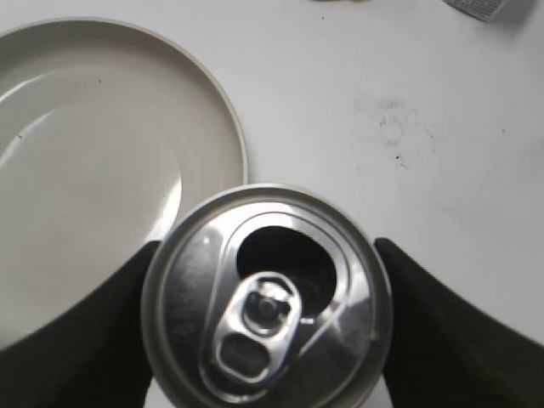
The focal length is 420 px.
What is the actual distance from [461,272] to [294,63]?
0.165 meters

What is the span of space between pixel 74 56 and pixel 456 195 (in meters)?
0.253

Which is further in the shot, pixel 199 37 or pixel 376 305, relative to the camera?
pixel 199 37

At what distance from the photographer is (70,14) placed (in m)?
0.288

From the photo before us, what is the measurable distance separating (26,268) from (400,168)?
22.8 cm

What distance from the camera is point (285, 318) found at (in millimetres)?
82

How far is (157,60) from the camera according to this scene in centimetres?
26.4

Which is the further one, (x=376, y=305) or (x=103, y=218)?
(x=103, y=218)

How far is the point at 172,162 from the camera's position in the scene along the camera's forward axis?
25.6 centimetres

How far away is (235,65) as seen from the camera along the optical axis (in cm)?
27.7

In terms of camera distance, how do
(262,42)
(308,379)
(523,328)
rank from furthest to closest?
(262,42) > (523,328) > (308,379)

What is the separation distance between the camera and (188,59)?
25.1 centimetres

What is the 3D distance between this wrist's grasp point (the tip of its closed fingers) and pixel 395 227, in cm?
14.6

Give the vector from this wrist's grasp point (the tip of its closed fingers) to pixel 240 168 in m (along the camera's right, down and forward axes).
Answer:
(-0.017, -0.037, 0.115)

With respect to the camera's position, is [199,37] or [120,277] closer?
[120,277]

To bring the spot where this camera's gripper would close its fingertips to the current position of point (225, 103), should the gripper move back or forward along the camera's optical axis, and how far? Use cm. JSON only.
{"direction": "forward", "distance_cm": 11.9}

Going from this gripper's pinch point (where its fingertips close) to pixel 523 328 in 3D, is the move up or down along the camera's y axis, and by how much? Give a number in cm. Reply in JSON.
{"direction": "down", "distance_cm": 5.2}

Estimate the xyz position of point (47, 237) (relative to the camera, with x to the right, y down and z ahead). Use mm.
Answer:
(-133, 29, 246)

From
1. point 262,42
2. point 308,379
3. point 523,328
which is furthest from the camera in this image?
point 262,42

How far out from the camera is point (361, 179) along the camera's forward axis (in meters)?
0.256

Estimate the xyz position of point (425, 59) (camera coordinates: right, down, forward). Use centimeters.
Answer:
(10.0, -8.4, 27.6)

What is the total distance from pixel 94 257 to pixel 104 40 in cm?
13.5

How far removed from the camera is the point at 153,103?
265mm

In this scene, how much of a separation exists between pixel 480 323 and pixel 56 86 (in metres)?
0.275

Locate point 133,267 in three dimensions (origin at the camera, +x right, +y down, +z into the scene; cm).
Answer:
(-3.4, 1.9, 10.1)

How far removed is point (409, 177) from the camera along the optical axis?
0.256 meters

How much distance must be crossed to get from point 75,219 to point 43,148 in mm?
51
